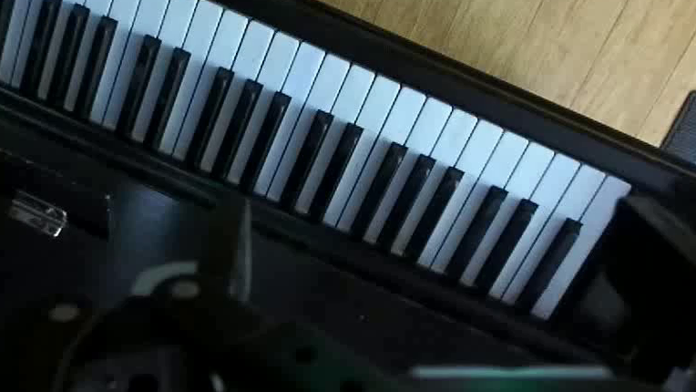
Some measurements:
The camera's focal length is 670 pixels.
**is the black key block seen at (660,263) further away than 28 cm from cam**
No.

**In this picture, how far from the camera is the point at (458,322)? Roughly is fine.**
58 cm.

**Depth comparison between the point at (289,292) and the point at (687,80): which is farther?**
The point at (687,80).

